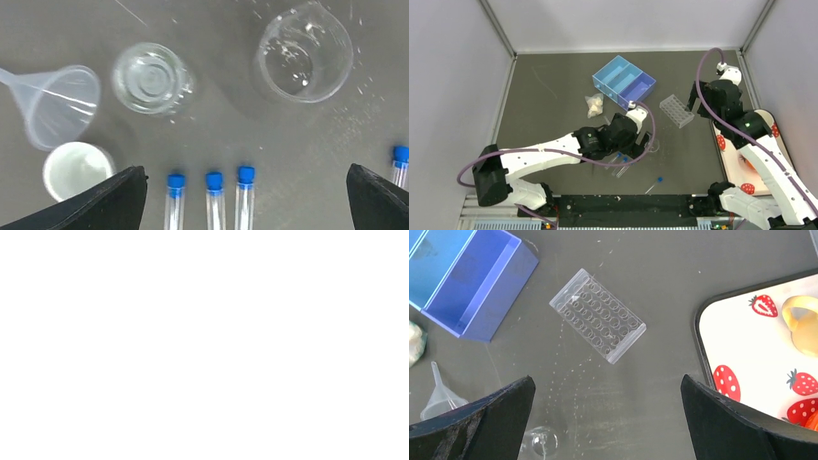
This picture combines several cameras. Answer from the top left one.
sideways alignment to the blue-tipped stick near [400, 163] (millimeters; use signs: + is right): 127
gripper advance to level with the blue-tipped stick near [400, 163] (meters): 0.085
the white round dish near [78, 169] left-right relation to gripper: left
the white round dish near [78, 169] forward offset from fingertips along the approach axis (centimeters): 5.6
